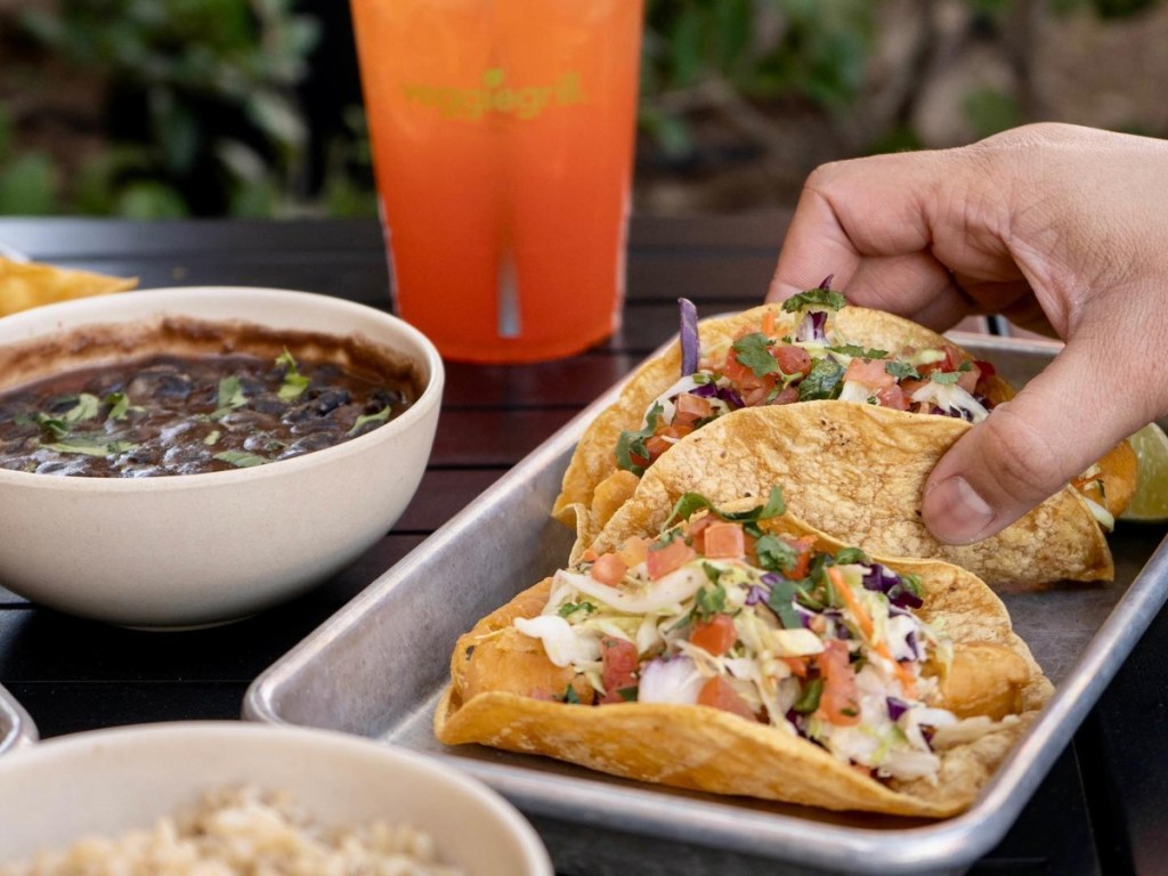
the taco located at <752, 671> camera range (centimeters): 50.2
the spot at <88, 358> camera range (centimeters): 64.3
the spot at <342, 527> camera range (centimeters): 56.5
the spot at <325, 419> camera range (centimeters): 60.6
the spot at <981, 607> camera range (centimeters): 54.6
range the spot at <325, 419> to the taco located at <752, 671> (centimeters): 16.0
